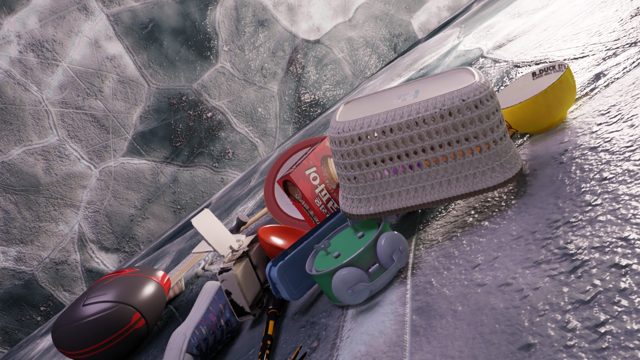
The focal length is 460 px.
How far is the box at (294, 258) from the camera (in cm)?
69.3
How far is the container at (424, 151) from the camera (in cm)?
61.1
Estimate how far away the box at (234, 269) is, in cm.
76.1
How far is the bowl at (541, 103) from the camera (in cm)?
66.0
